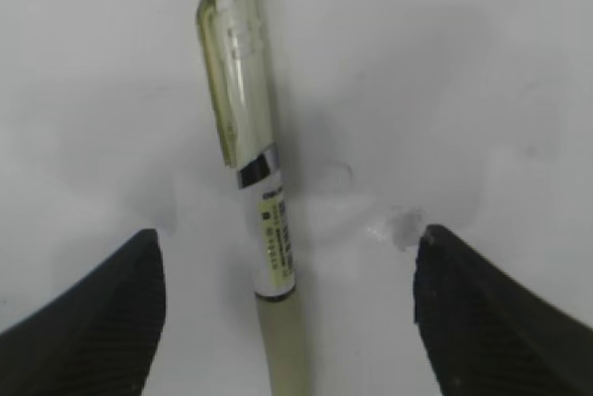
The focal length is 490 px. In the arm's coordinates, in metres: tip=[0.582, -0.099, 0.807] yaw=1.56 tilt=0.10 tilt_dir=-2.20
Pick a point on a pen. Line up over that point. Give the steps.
Pen: pixel (252, 189)
Going straight down, the gripper lands at: (288, 225)
Offset right in the picture ≈ -0.009 m
Offset up in the picture ≈ 0.010 m
Picture right, in the arm's axes = (cos(yaw), sin(yaw)) = (cos(1.56), sin(1.56)) = (0.011, 1.000)
Picture up, in the arm's axes = (-sin(yaw), cos(yaw)) = (-1.000, 0.011)
Move = offset right × picture right + offset up × picture up = -0.009 × (0.011, 1.000) + 0.010 × (-1.000, 0.011) = (-0.010, -0.009) m
Goal = tip + move = (0.582, -0.099) + (-0.010, -0.009) = (0.572, -0.108) m
Distance to move = √((-0.010)² + (-0.009)²) = 0.013 m
Lined up already (within 0.02 m)? 0.013 < 0.02, so yes
